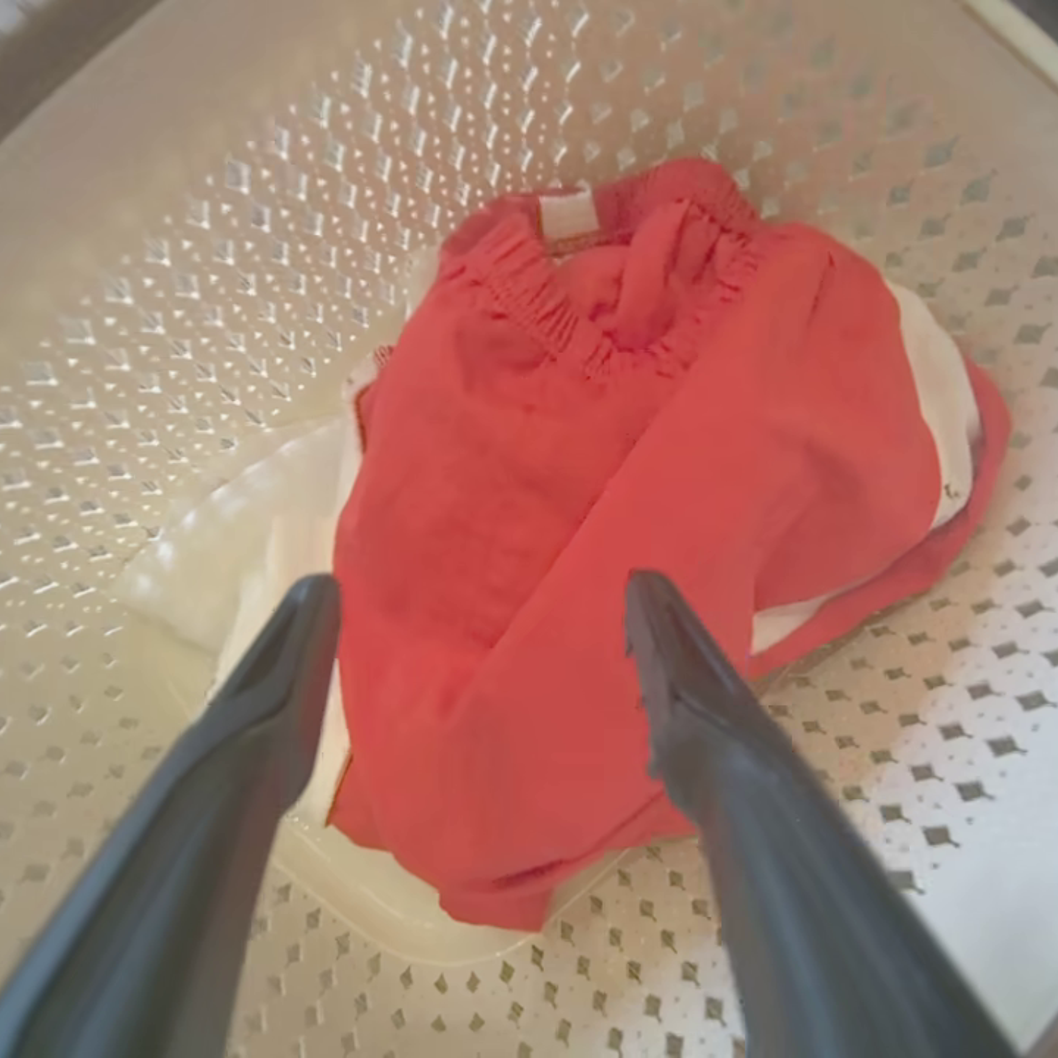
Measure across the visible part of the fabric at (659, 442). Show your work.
True span ~ 18.0 cm
Edges: (351, 758), (847, 250)
Apparent span = sqrt((847 - 351)**2 + (758 - 250)**2) = 710 px
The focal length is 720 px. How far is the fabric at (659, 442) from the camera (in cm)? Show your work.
Depth = focal length * true span / apparent span = 720 * 18.0 / 710 = 18.3 cm
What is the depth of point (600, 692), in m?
0.171
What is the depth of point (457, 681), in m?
0.185
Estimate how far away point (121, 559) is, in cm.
21.1
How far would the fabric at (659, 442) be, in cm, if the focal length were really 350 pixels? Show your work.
Depth = focal length * true span / apparent span = 350 * 18.0 / 710 = 8.9 cm
